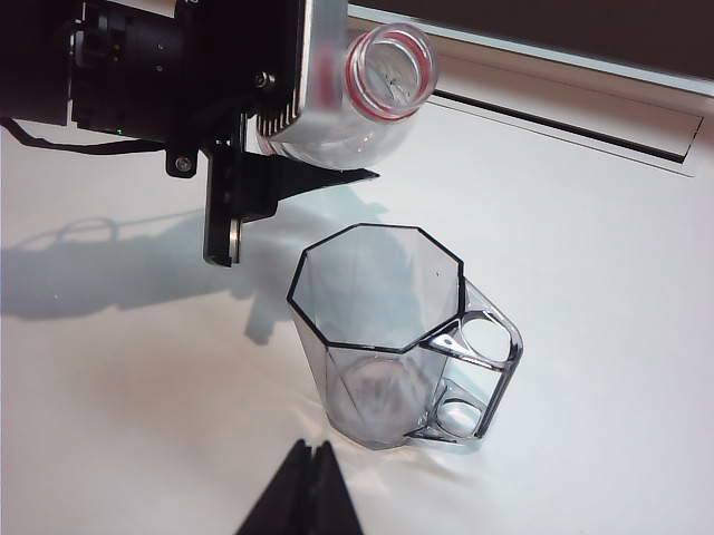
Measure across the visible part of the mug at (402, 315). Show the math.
Real size: about 12.4 cm
Edge pixels: (371, 224), (446, 443)
Size in pixels = sqrt((446 - 371)^2 + (443 - 224)^2) = 231 px
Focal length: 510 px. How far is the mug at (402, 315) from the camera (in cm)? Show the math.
Depth = focal length * real size / size in pixels = 510 * 12.4 / 231 = 27.4 cm
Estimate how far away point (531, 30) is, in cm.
58.3
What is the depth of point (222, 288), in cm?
36.3
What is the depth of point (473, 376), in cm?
30.3
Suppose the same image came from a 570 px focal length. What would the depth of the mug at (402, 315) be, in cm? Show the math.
Depth = focal length * real size / size in pixels = 570 * 12.4 / 231 = 30.6 cm
